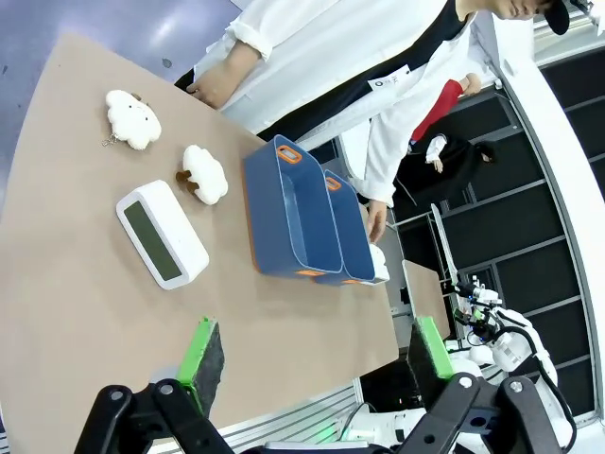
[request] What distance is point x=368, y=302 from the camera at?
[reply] 104.8cm
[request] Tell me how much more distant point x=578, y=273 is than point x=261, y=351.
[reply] 308.6cm
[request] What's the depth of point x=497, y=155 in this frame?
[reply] 278.8cm
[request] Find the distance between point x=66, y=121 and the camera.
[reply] 36.6cm
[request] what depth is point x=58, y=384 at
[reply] 27.0cm
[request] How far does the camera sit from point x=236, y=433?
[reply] 62.6cm
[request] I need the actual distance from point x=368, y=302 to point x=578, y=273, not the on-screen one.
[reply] 448.4cm
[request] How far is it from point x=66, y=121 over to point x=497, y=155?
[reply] 327.8cm
